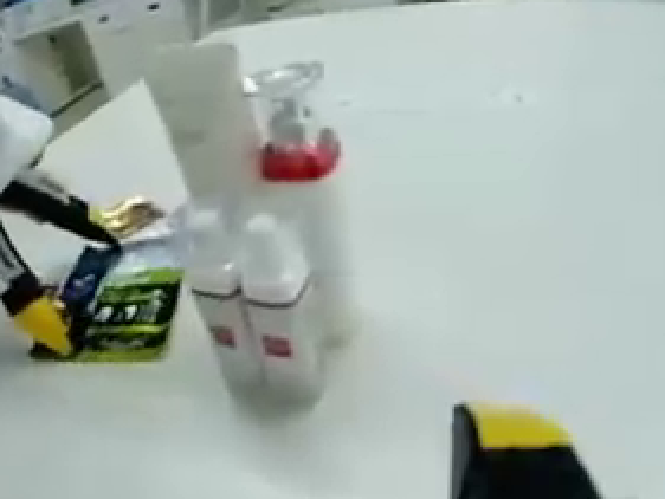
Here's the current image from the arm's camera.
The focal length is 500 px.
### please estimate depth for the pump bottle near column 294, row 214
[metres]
0.249 metres

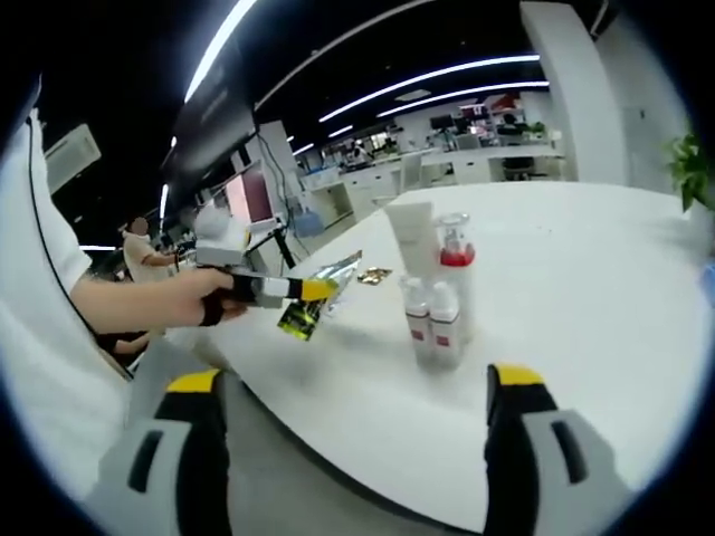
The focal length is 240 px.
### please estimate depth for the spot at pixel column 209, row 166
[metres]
0.701 metres

